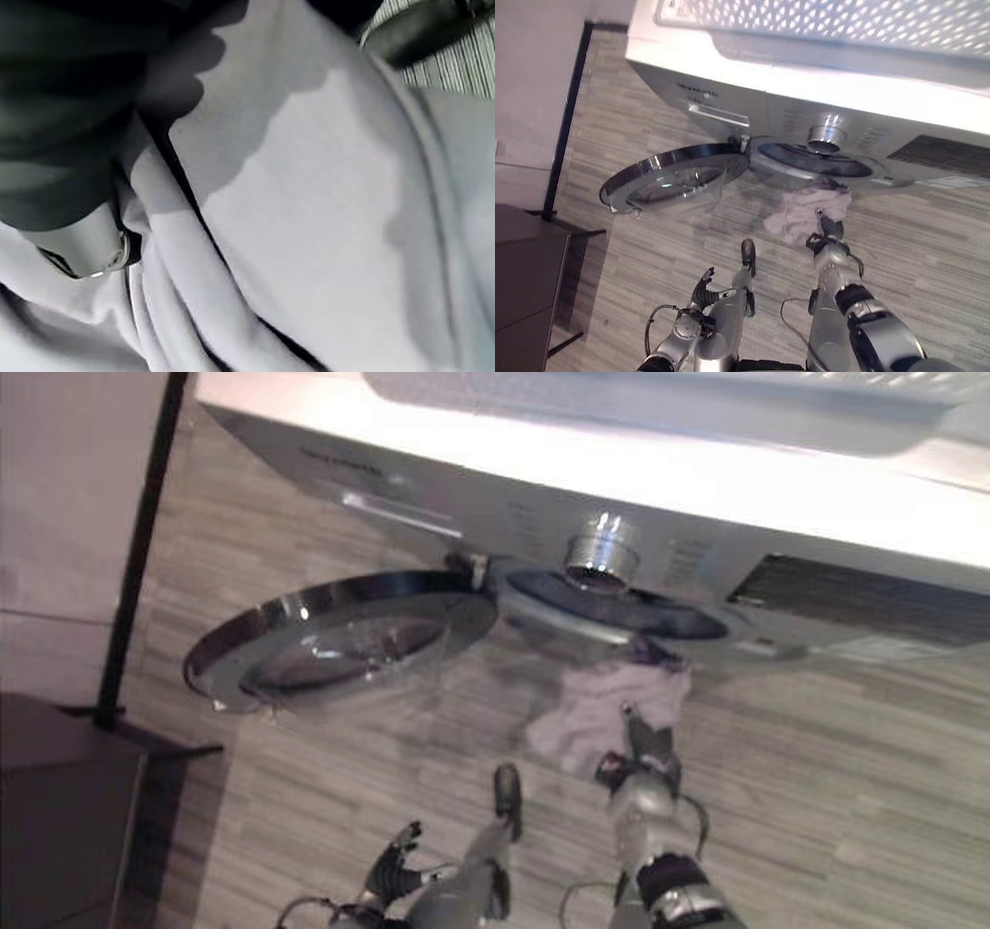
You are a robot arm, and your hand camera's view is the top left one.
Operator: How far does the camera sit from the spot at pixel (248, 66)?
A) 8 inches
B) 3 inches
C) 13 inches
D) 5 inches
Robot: B)
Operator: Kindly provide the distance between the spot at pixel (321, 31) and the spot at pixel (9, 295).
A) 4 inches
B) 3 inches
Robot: A)
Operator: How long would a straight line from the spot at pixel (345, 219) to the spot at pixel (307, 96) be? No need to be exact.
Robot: 1 inch
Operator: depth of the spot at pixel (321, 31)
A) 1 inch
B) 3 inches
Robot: B)
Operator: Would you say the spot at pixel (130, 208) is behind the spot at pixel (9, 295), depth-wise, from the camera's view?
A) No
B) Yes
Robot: A)
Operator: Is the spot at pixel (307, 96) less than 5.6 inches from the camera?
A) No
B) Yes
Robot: B)
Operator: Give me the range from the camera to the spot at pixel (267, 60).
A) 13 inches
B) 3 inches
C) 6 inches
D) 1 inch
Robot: B)
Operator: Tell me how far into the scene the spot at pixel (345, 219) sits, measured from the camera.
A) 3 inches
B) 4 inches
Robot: A)
